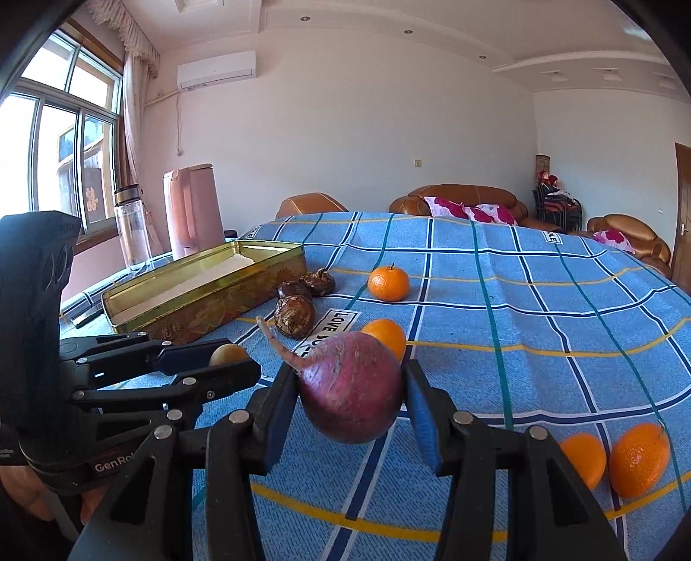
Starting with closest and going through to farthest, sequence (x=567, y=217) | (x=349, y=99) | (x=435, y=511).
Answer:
1. (x=435, y=511)
2. (x=349, y=99)
3. (x=567, y=217)

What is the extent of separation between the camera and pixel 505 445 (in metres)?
0.061

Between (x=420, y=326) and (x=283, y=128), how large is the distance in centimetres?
263.3

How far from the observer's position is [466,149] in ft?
9.062

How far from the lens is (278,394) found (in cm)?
8.9

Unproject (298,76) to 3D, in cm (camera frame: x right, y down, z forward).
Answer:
(-50.4, -222.2, 194.0)

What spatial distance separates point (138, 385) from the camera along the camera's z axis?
17.5 centimetres

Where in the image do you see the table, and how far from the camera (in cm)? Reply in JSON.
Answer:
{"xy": [540, 302], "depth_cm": 26.1}

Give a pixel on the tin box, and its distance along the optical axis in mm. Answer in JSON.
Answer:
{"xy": [207, 287], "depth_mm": 253}

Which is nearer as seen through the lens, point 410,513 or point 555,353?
point 410,513

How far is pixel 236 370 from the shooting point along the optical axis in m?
0.133

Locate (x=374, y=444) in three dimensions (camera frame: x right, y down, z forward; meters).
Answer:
(0.015, 0.084, 0.134)

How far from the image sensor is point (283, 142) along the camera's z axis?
7.263ft

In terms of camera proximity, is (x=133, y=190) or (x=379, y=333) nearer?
(x=379, y=333)

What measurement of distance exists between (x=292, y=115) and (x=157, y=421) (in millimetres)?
2785

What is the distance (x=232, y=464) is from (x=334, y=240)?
0.452 meters

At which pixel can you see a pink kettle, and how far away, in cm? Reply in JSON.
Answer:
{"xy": [192, 209], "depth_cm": 46.1}

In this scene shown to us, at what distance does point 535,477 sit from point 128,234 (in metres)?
0.611

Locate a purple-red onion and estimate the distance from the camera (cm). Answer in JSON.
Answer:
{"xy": [351, 391], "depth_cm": 9.3}

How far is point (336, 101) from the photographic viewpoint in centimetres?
217.3

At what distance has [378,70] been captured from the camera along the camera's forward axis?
2117 mm

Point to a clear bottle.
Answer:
(132,229)
